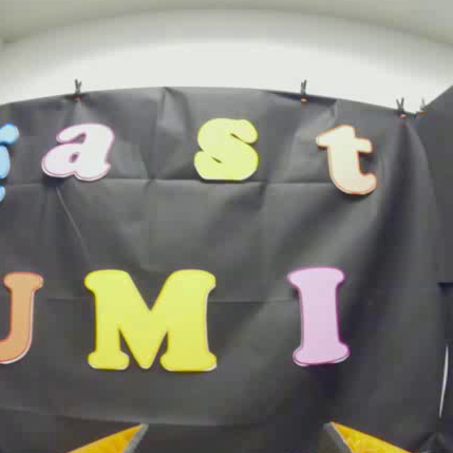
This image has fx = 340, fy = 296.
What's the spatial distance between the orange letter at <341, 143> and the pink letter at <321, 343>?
Roughly 28.3 inches in a straight line.
